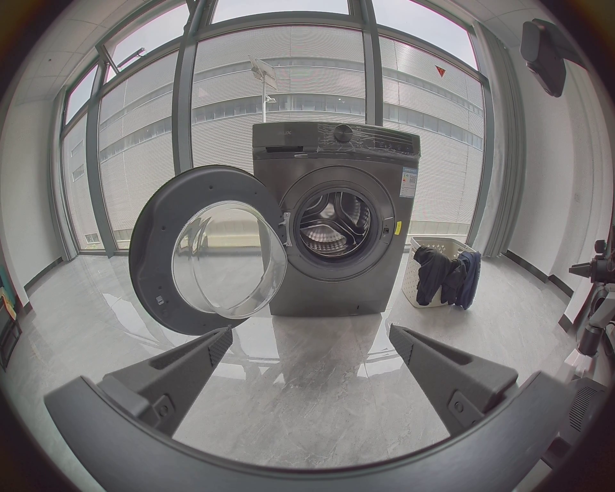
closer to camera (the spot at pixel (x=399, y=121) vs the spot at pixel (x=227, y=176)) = the spot at pixel (x=227, y=176)
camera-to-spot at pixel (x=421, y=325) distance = 70.5 centimeters
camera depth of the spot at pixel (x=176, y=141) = 92.3 centimeters
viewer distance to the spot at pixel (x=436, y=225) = 147.1 centimeters
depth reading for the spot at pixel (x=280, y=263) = 45.9 centimeters
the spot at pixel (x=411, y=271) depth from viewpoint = 85.2 centimeters
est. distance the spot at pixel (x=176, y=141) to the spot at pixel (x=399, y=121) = 177.2 centimeters
